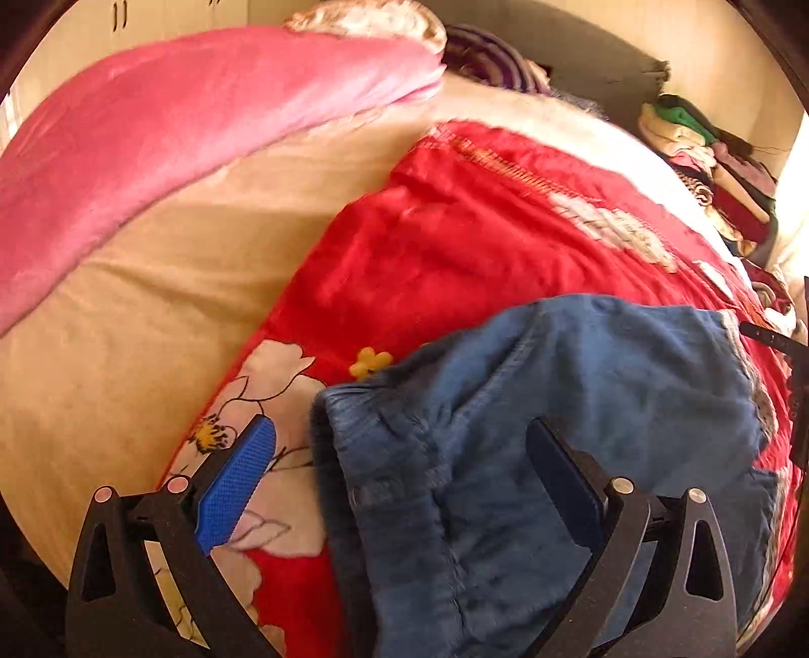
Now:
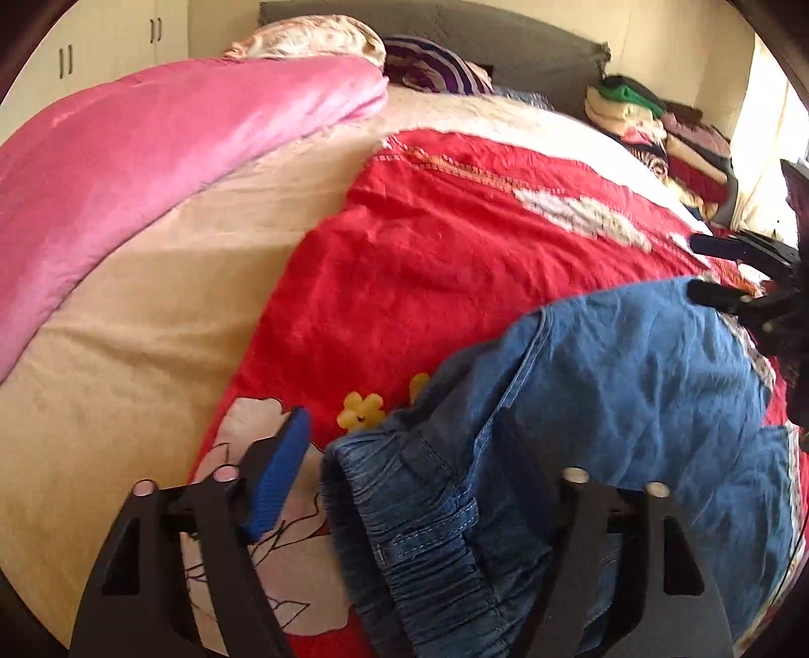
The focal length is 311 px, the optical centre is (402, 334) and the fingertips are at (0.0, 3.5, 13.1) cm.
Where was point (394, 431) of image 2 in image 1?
[380, 387]
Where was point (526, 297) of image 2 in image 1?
[539, 292]
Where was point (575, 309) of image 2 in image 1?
[579, 308]
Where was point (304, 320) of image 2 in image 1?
[334, 281]
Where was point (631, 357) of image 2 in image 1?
[629, 363]
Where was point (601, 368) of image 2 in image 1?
[596, 368]
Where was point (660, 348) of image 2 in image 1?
[661, 362]
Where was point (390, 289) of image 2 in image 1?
[414, 265]
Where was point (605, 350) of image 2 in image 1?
[605, 352]
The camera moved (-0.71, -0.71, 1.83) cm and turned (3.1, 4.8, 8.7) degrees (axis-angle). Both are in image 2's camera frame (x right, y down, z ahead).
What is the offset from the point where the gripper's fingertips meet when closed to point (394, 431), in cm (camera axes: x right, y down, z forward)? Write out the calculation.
In image 1: (380, 387)
Lens distortion: too large to triangulate
Depth: about 11.4 cm
Right of the camera = (x - centre x) * depth / focal length = (394 - 402) * 11.4 / 311 = -0.3 cm
Down from the camera = (y - centre y) * depth / focal length = (431 - 334) * 11.4 / 311 = 3.6 cm
Offset = (right, down, depth) - fingertips = (-0.3, 3.6, 11.4) - (0.0, 3.5, 13.1) = (-0.3, 0.1, -1.7) cm
Between the fingers? yes
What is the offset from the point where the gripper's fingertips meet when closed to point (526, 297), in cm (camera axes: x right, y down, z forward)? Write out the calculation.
In image 1: (539, 292)
Lens distortion: too large to triangulate
Depth: about 19.0 cm
Right of the camera: about 8.1 cm
Down from the camera: about -2.4 cm
Offset = (right, down, depth) - fingertips = (8.1, -2.4, 19.0) - (0.0, 3.5, 13.1) = (8.1, -5.9, 5.9) cm
Between the fingers? no
